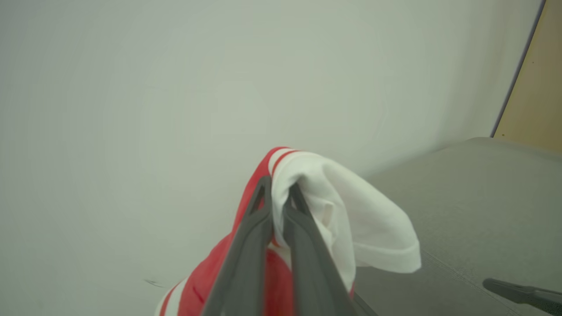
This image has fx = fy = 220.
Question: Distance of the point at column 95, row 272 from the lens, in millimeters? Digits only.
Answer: 410

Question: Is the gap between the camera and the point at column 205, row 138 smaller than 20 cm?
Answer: nope

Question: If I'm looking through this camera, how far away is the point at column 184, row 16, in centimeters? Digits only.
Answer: 34.3

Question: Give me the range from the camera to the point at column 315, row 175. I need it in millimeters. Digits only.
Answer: 87

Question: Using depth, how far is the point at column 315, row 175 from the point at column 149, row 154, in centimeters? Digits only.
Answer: 39.9

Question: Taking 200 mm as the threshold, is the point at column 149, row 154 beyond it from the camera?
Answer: yep

